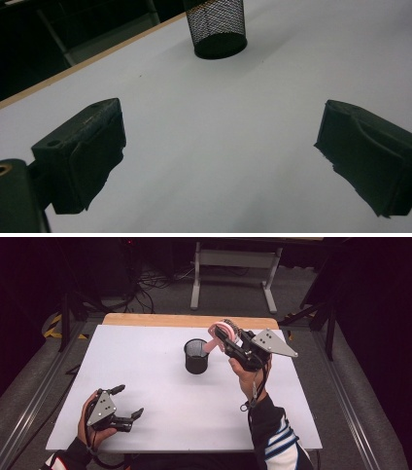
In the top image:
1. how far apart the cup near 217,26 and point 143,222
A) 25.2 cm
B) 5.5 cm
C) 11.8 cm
A
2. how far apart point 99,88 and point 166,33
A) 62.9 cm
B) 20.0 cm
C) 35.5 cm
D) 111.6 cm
B
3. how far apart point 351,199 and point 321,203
1.9 cm
